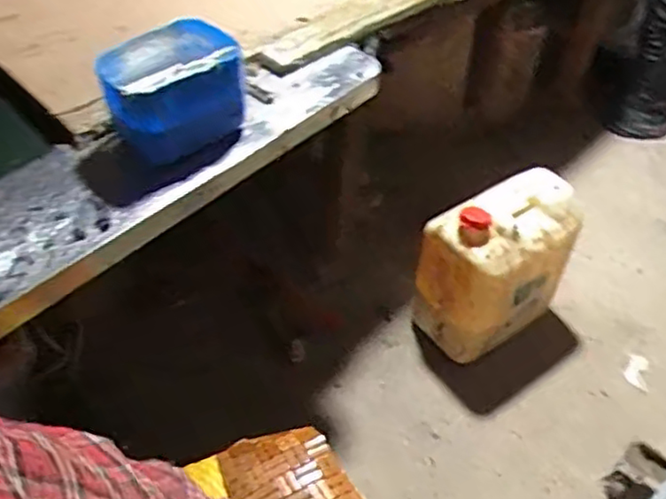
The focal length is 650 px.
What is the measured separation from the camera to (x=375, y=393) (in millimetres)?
1565

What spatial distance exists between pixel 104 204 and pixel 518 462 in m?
1.03

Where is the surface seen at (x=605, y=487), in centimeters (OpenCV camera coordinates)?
(55.3, 48.4, 132.4)

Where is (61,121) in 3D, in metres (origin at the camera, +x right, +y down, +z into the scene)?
(-0.414, -0.195, 0.996)

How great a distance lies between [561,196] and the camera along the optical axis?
4.661 ft

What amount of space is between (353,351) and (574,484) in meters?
0.57

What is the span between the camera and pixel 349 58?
46.51 inches

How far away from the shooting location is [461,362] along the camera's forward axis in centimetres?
154.5

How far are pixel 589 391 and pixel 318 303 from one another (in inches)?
27.41

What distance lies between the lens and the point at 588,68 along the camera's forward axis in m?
2.13

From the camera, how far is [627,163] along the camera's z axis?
2.11 m

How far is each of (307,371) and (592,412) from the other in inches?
26.59

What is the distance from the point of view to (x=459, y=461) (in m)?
1.42

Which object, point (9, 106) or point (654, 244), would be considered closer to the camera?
point (9, 106)

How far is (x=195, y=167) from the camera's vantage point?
3.096ft

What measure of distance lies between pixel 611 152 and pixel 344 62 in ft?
4.41

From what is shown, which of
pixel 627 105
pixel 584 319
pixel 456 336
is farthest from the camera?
pixel 627 105

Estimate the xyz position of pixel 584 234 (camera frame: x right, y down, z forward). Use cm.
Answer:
(72.0, -4.3, 187.2)

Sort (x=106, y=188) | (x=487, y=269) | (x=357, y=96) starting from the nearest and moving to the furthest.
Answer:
(x=106, y=188)
(x=357, y=96)
(x=487, y=269)

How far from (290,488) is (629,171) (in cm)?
168.5

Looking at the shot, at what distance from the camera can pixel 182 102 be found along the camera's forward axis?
89.2cm

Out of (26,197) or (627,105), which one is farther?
(627,105)

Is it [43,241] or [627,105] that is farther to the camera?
[627,105]
